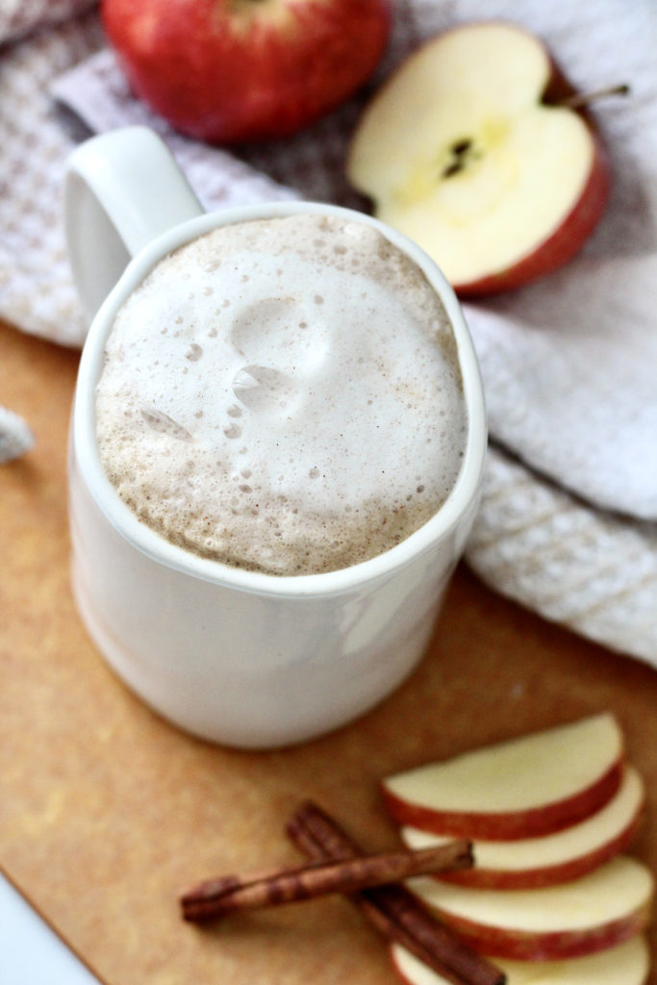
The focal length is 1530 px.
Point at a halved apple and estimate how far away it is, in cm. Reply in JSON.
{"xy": [483, 158], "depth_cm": 43.4}
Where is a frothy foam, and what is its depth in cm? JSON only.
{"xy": [283, 395], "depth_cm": 31.4}
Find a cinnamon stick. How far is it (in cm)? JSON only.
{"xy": [318, 878], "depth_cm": 37.5}
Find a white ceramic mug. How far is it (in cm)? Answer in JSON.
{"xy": [214, 605], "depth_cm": 31.0}
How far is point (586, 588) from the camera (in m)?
0.40
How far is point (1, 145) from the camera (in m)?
0.43
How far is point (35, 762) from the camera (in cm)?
38.9
